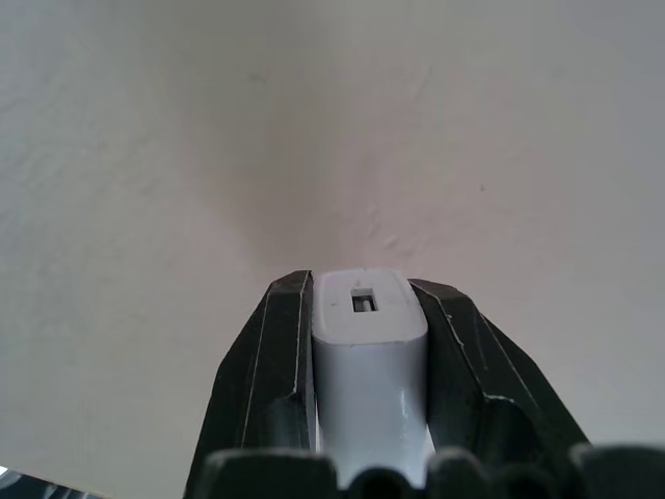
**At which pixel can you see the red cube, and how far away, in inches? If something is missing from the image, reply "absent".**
absent

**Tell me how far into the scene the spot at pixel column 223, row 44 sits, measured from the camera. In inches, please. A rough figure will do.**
Roughly 5 in from the viewpoint.

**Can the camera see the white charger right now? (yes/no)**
yes

